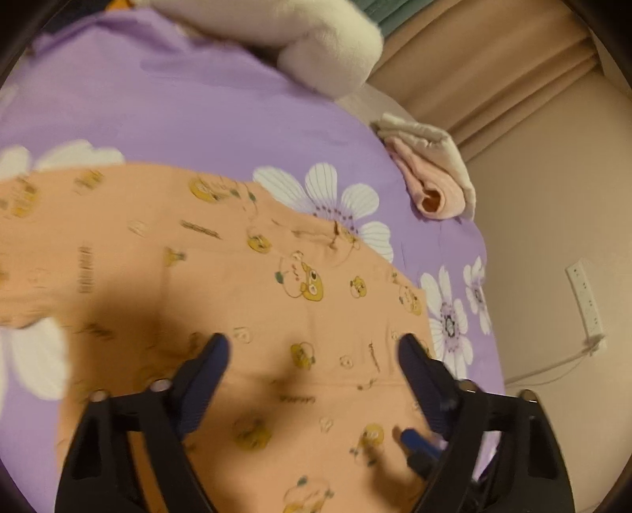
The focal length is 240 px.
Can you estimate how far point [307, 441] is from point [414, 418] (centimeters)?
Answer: Around 15.6 cm.
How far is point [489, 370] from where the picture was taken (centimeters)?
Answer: That's 48.5 cm.
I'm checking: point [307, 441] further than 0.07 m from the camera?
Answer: Yes
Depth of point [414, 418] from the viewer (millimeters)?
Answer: Estimated at 243 mm.
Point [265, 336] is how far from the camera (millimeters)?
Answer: I'd say 192 mm.
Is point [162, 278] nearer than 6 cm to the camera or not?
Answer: No
